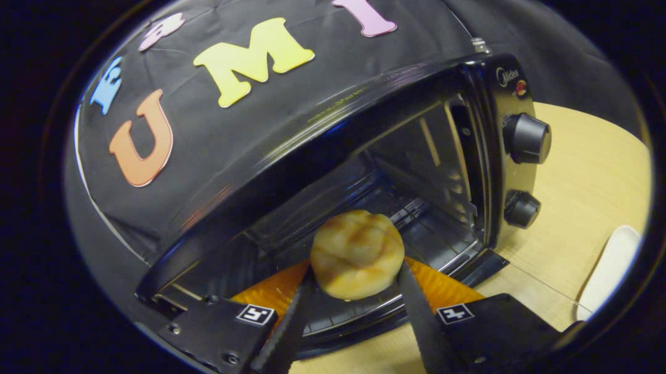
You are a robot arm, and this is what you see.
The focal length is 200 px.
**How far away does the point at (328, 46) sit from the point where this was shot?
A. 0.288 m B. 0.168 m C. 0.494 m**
C.

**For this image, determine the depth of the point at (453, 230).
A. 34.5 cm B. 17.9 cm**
B.

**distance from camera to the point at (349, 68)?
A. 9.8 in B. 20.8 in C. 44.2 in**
B.

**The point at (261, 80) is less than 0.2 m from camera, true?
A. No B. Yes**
A.

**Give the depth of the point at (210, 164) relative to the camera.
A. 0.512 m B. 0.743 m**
A.

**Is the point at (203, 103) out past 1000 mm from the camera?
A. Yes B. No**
B.

